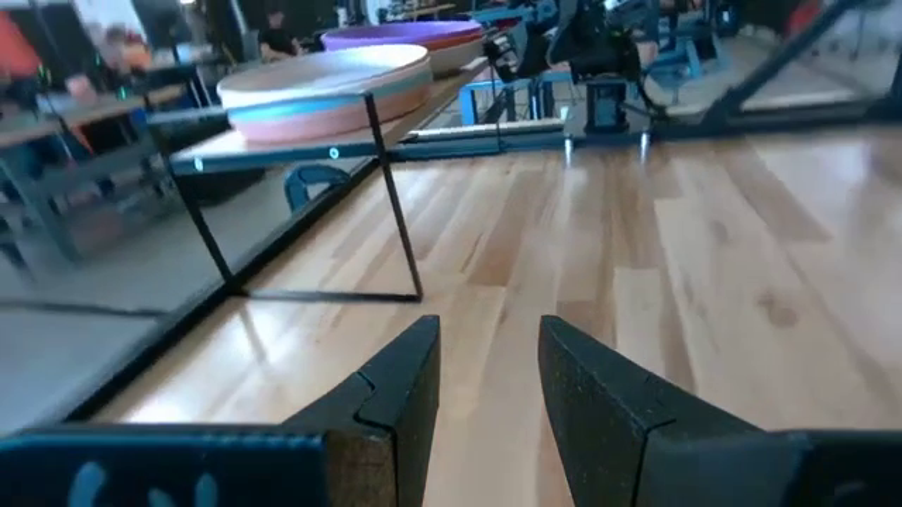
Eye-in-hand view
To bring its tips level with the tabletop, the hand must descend 15.4 centimeters.
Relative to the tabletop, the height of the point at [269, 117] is 17.2 centimeters.
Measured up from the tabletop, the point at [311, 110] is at 17.3 centimeters.
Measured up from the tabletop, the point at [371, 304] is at 0.0 centimeters.
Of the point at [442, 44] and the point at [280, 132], the point at [442, 44] is higher.
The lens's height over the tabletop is 22.5 centimeters.
